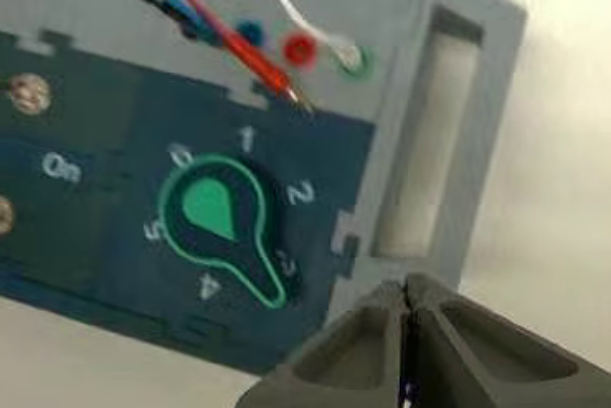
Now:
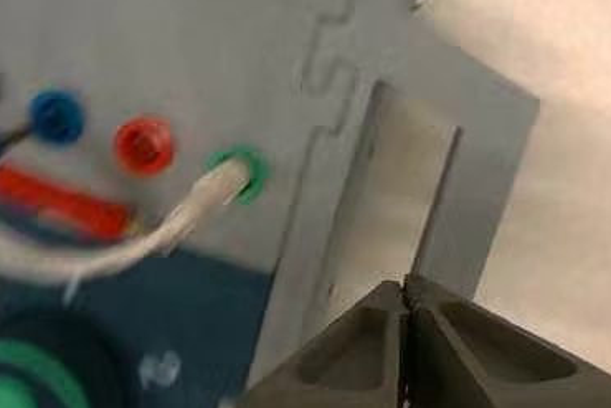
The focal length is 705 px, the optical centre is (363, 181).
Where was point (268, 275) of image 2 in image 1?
[372, 124]
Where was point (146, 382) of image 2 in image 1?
[292, 198]
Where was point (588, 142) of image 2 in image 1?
[569, 101]
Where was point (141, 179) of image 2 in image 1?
[297, 69]
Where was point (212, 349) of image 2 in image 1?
[335, 175]
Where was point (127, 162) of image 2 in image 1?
[289, 60]
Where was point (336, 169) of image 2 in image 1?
[412, 56]
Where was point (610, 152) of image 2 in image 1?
[585, 107]
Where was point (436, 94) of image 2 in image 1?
[469, 11]
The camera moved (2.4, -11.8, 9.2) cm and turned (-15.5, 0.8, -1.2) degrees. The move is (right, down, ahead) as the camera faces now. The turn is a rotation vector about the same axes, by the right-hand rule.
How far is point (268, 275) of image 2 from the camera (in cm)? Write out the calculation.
Match in image 1: (372, 124)
Lens distortion: small
Corrected for the turn = (372, 124) rotated by (15.5, -0.8, 1.2) degrees = (366, -77)
Disparity in y = -77 - 275 = -352 px
Pixels from centre = -77 - 181 = -258 px
Depth = (focal length × move down - pixels from centre × move ahead) / disparity = (705 × (-11.8) - (-258) × 9.2) / (-352) = (-8319 - (-2373.6)) / (-352) = -5945.4 / (-352) = 16.9 cm
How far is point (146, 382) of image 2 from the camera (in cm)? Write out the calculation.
Match in image 1: (292, 198)
Lens distortion: small
Corrected for the turn = (292, 198) rotated by (15.5, -0.8, 1.2) degrees = (281, 2)
Disparity in y = 2 - 382 = -380 px
Pixels from centre = 2 - 181 = -179 px
Depth = (focal length × move down - pixels from centre × move ahead) / disparity = (705 × (-11.8) - (-179) × 9.2) / (-380) = (-8319 - (-1646.8)) / (-380) = -6672.2 / (-380) = 17.6 cm
